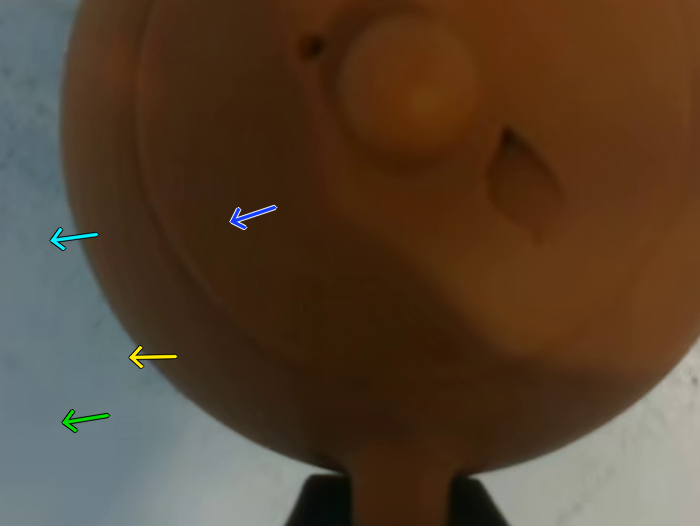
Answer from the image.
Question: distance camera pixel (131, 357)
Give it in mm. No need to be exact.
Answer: About 184 millimetres

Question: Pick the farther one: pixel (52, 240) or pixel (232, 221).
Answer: Pixel (52, 240)

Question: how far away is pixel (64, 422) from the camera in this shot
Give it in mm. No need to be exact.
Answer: About 188 millimetres

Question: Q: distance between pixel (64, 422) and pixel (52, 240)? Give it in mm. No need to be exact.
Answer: About 44 millimetres

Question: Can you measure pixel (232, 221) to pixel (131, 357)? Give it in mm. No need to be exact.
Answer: About 101 millimetres

